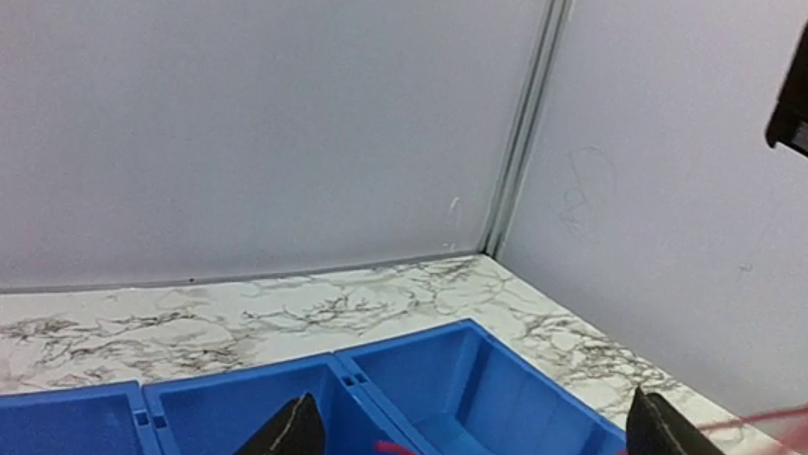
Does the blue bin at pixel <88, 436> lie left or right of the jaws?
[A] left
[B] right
A
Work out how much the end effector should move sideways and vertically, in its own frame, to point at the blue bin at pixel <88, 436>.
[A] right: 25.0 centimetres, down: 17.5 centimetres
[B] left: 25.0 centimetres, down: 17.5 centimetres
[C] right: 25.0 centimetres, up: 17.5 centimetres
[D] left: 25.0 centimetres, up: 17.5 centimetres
B
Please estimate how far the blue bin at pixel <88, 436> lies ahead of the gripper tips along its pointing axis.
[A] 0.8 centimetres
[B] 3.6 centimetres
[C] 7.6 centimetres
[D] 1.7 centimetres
C
